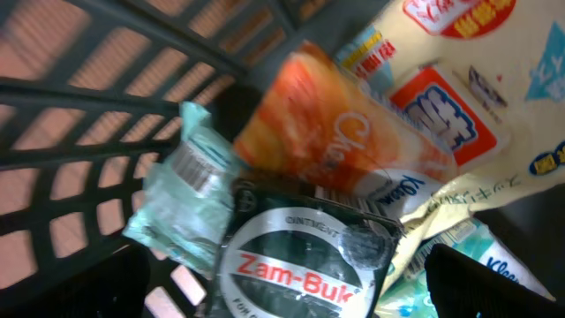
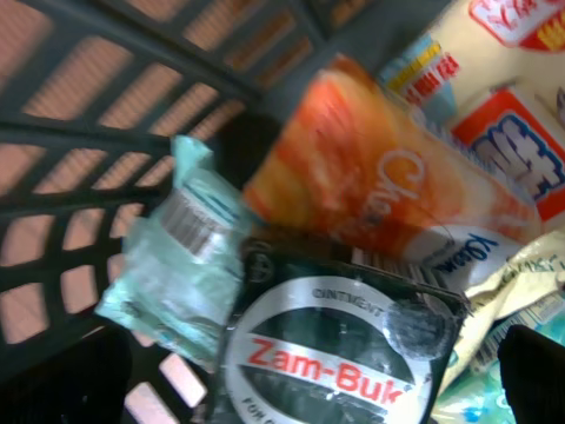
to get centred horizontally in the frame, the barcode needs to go right.
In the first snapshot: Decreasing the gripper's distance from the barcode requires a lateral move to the left.
